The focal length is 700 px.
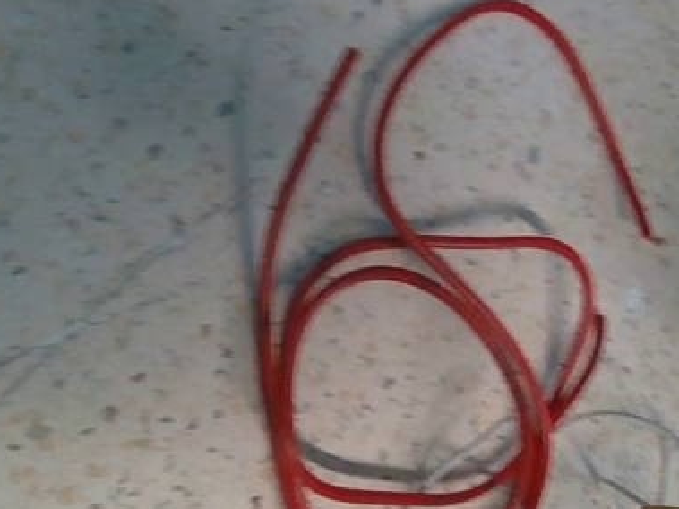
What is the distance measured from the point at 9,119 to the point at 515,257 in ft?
0.443

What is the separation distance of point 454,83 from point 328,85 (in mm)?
39

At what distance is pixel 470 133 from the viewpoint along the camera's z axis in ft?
0.619

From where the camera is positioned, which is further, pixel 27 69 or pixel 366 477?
pixel 366 477

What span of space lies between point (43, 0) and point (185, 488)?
10.1cm

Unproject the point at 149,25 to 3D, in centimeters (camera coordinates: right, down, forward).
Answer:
(-3.8, -4.6, 13.8)

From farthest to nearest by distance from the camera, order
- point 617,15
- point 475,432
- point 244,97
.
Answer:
point 617,15, point 475,432, point 244,97

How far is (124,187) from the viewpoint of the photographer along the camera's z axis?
0.446 ft

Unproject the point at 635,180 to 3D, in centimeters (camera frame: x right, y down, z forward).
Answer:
(9.2, -2.3, 22.9)

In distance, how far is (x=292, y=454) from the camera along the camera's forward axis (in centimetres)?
15.4

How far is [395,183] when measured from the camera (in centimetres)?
17.5

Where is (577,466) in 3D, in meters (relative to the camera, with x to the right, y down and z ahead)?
(0.072, 0.065, 0.217)

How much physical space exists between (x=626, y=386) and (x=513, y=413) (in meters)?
0.051

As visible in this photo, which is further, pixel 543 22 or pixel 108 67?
pixel 543 22

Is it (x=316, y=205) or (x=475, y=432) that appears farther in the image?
(x=475, y=432)

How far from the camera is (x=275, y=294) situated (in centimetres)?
15.6

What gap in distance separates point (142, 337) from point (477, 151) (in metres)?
0.102

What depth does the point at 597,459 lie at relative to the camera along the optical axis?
0.730ft

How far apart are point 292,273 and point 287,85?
0.042 meters

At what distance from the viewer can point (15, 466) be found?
124 millimetres

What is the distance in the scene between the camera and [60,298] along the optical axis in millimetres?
129

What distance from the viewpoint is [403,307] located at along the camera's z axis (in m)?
0.177

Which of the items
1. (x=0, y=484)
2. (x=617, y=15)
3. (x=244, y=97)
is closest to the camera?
(x=0, y=484)
